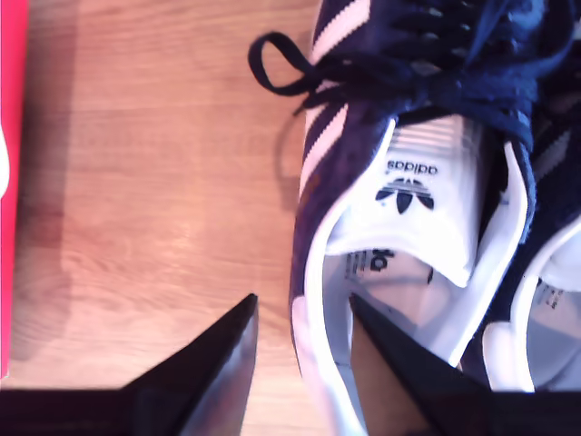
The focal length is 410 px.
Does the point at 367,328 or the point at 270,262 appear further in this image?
the point at 270,262

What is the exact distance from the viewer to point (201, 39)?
0.723 ft

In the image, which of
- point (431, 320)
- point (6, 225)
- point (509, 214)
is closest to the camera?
point (509, 214)

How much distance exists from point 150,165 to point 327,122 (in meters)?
0.12

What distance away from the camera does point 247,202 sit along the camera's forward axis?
232mm

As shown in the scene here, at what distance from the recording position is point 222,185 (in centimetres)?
23.2

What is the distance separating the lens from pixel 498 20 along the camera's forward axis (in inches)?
5.71

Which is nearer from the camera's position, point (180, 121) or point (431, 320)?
point (431, 320)

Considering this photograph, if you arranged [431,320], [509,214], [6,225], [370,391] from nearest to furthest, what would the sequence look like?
[370,391] < [509,214] < [431,320] < [6,225]

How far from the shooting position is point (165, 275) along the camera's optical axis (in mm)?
241

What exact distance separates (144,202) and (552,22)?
0.21 m

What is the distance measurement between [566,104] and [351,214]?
3.58 inches

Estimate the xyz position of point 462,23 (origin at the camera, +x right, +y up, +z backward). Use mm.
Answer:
(59, 69, -146)

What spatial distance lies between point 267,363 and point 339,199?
5.59 inches

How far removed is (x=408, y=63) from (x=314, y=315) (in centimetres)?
10.0

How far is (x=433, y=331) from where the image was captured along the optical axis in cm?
17.2

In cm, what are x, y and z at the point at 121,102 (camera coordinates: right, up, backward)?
(-9.5, 6.3, -22.7)

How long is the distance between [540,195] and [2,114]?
24.7 centimetres

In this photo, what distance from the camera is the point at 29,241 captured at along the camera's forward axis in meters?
0.24

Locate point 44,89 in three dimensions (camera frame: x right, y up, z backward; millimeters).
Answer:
(-138, 71, -228)

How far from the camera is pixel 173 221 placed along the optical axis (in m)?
0.24

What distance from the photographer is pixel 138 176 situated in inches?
9.17

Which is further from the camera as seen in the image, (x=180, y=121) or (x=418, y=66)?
(x=180, y=121)
